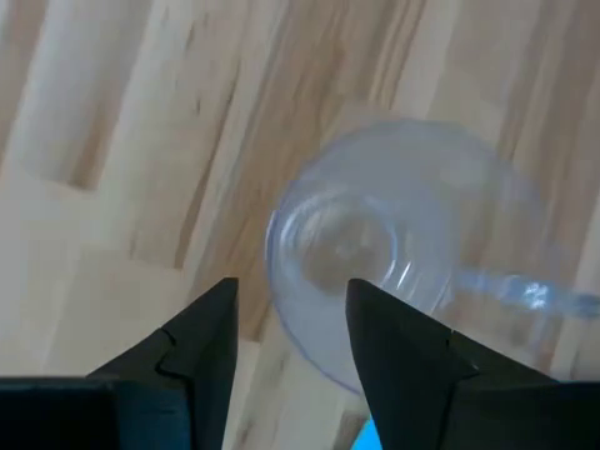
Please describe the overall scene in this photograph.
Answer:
A clear, rounded vessel with a handle-like projection rests on a wooden surface made of light and medium brown strips. Two dark gripper fingers extend into view from the bottom edge, and a small patch of bright blue is visible near the bottom.
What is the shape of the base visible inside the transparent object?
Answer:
Circular
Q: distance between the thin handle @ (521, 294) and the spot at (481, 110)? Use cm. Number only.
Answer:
8.6
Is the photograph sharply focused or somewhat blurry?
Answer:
Somewhat blurry
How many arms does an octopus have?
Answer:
Eight arms
